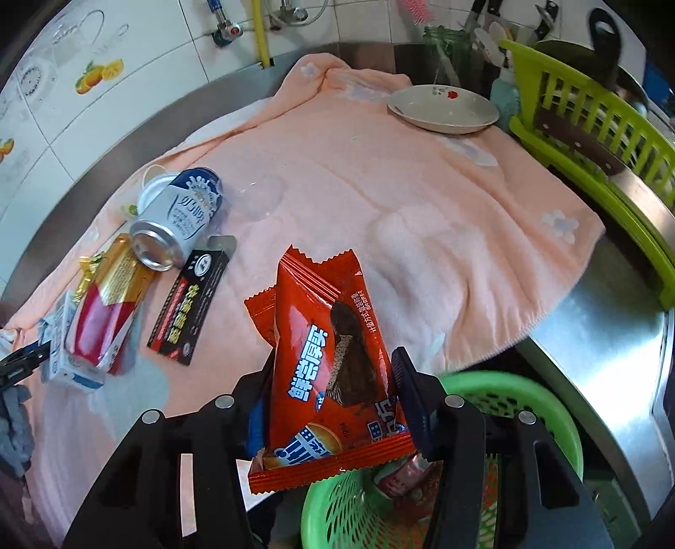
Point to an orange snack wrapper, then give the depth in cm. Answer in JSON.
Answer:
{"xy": [333, 379], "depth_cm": 9.4}

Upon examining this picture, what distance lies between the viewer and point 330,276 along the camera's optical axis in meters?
0.117

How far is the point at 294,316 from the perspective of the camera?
0.328ft

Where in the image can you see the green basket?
(548,405)

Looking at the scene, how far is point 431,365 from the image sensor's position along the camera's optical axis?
0.637 ft

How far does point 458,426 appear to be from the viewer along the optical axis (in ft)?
0.201

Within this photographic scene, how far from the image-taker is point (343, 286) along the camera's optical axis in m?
0.115

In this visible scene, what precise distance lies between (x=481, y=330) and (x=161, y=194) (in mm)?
308

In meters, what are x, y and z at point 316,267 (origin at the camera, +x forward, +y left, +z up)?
(0.117, 0.009, 0.009)

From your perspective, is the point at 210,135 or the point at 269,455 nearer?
the point at 269,455

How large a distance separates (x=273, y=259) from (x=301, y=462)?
0.179 metres

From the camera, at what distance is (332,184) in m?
0.268

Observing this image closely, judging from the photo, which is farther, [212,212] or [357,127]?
[357,127]

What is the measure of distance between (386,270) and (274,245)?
10.6 centimetres

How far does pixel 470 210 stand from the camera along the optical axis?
0.712 ft

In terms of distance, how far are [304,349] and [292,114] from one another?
0.462 metres

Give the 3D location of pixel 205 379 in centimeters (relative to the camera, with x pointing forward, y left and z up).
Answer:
(18.1, 10.5, -7.4)

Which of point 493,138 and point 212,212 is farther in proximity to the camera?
point 493,138

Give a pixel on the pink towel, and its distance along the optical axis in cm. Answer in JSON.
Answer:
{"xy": [380, 211], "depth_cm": 23.6}

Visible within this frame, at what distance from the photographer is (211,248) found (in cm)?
23.5
